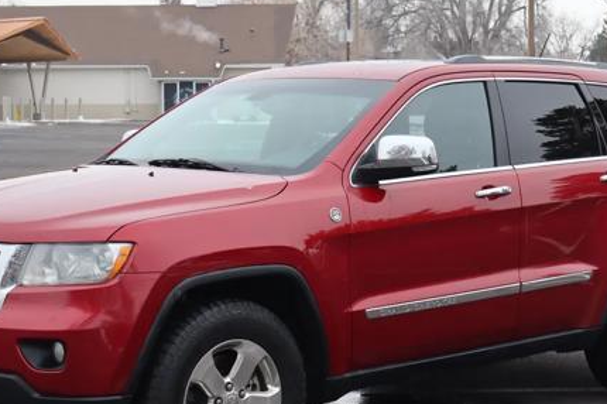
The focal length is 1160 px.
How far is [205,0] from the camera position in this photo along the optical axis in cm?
7483

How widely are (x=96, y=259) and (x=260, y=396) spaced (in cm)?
94

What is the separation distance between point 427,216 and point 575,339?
4.41ft

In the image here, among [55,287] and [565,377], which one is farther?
[565,377]

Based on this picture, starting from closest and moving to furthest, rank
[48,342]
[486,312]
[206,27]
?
[48,342] → [486,312] → [206,27]

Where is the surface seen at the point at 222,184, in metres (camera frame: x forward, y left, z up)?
(4.91, 0.34, 0.07)

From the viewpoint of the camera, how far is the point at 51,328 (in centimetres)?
425

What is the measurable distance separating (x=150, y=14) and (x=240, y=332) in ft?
213

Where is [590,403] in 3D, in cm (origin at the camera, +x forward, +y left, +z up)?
(653, -162, -113)

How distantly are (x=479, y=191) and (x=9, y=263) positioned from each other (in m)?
2.30

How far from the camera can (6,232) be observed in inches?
175

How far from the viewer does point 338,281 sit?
4.99 m

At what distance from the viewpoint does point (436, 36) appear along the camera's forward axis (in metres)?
76.7

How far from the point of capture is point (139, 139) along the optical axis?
20.0 ft

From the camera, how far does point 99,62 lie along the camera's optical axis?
65.0m

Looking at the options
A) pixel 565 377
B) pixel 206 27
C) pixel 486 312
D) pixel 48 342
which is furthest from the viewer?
pixel 206 27

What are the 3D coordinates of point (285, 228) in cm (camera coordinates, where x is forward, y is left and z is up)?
(483, 7, -11)

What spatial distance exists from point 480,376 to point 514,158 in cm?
184

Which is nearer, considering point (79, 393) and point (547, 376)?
point (79, 393)

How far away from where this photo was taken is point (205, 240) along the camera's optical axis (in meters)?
4.59

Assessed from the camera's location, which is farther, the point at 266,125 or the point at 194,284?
the point at 266,125

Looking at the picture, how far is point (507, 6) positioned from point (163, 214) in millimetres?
74307

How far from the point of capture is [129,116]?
65.8 meters
